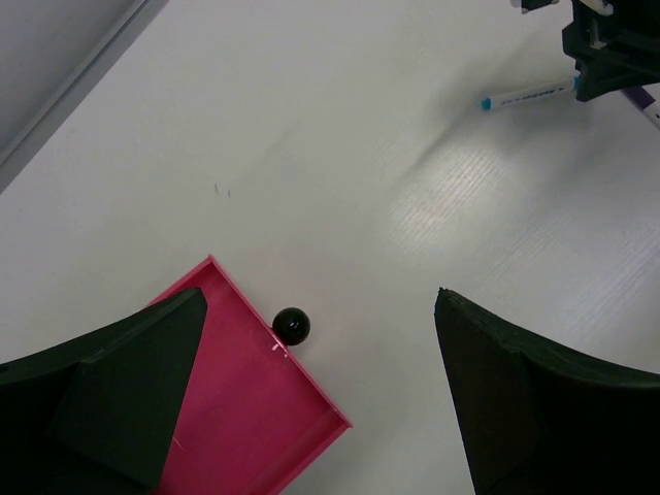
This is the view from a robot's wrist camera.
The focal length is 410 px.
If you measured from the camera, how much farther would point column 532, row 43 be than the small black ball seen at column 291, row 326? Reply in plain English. Around 10.8 centimeters deeper.
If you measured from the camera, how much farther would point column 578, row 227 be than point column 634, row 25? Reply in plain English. Around 12.3 centimeters deeper.
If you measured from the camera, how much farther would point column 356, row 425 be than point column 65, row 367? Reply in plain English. Around 34.8 centimeters deeper.
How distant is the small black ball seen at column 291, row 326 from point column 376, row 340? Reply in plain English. The distance is about 13.8 centimeters.
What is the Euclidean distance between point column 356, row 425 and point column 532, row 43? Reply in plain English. That's roughly 44.8 centimeters.
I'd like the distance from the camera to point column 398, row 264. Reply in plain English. 43.2 centimeters from the camera.
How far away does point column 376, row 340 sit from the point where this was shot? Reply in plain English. 42.9 centimeters.
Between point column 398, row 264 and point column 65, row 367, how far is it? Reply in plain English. ~37.5 centimeters
